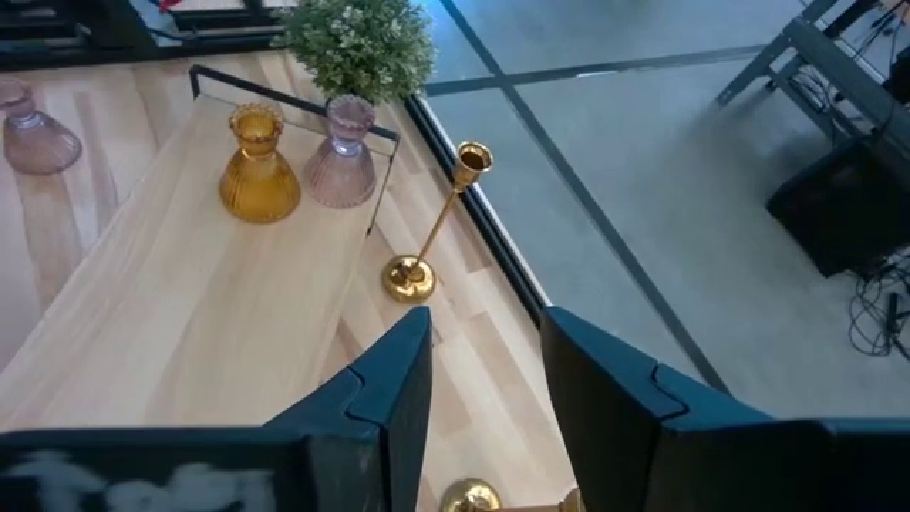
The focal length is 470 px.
Is the amber holder at x=258, y=168 to the gripper's left or to its right?
left
Say whether the pink holder at x=343, y=151 is left of the gripper.
yep
